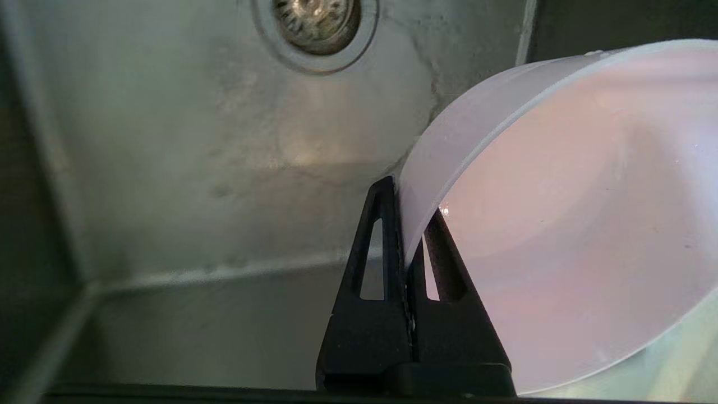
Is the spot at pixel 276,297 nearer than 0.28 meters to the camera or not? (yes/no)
no
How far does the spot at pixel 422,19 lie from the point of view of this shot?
The spot at pixel 422,19 sits about 0.380 meters away.
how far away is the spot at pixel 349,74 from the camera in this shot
0.378 meters, roughly.
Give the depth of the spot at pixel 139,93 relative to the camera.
The depth is 0.320 meters.
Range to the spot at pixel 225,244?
About 0.399 meters.
